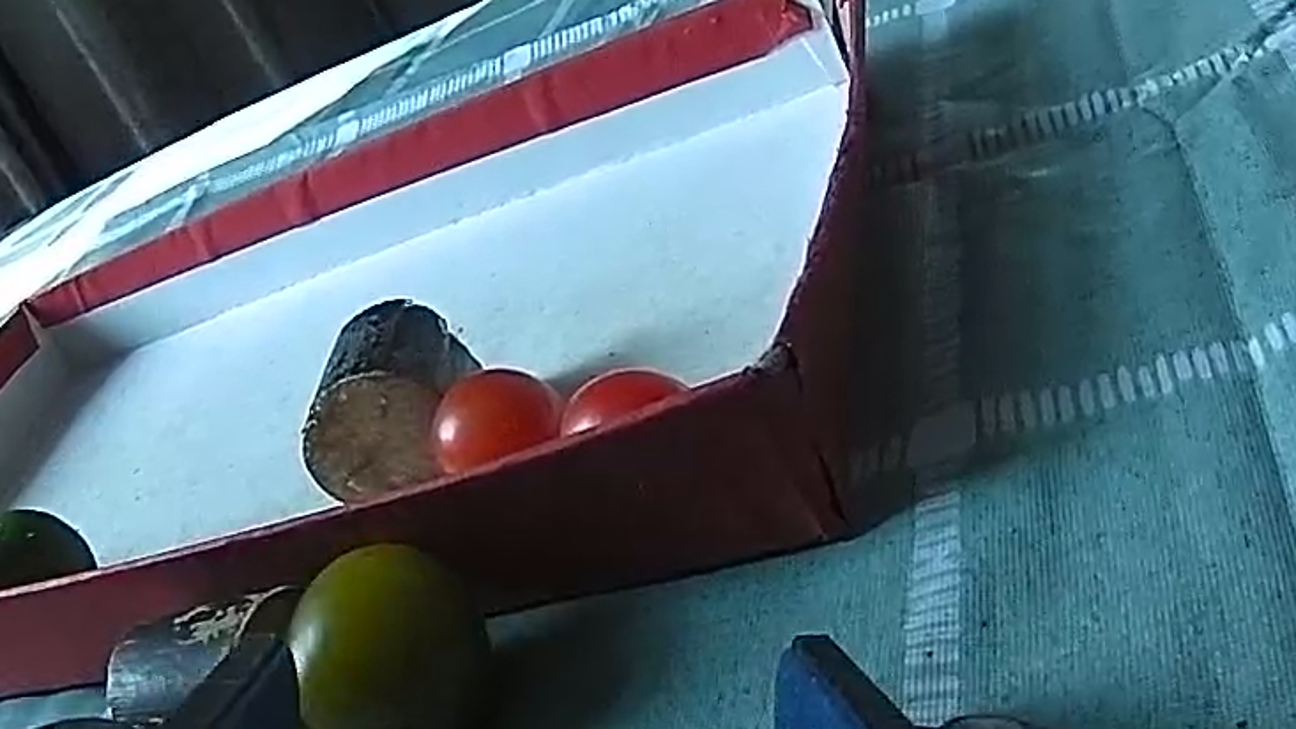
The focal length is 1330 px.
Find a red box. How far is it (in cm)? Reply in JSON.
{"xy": [644, 202], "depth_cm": 35.5}
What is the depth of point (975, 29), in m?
0.352
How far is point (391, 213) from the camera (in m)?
0.413
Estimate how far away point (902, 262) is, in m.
0.268
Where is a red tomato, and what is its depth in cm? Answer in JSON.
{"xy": [497, 409], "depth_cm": 25.5}
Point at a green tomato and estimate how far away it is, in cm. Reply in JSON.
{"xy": [389, 641], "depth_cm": 20.3}
